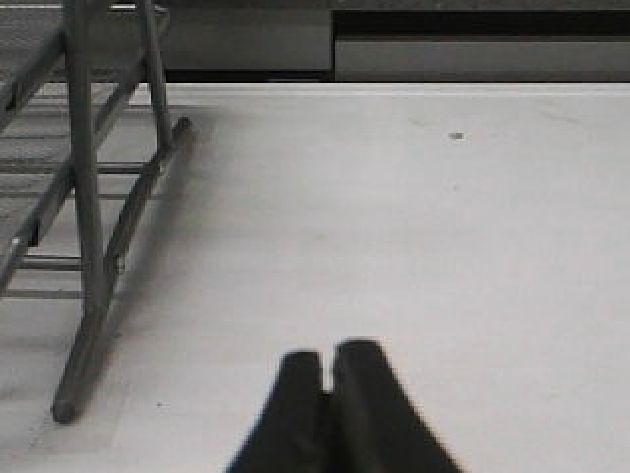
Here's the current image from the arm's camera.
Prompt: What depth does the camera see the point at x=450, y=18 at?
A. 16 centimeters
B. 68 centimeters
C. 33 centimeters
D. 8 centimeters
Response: B

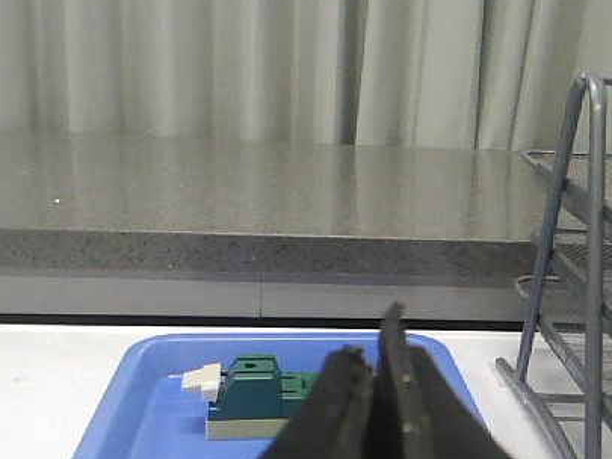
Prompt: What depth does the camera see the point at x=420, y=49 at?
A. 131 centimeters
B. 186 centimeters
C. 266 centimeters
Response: A

